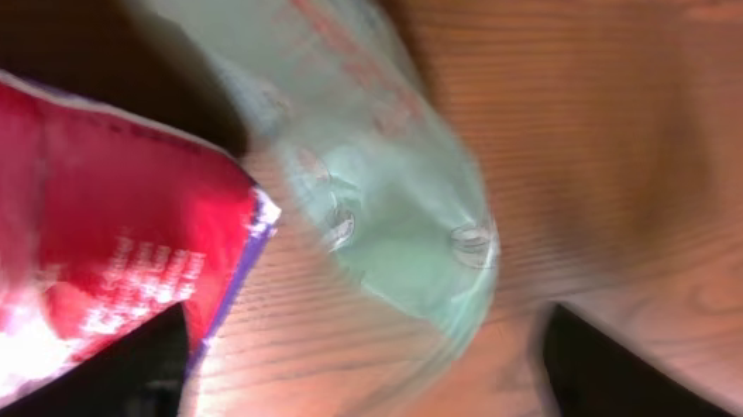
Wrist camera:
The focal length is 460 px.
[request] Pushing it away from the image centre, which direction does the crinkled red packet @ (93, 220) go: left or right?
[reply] left
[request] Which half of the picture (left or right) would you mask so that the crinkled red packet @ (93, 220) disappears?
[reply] left
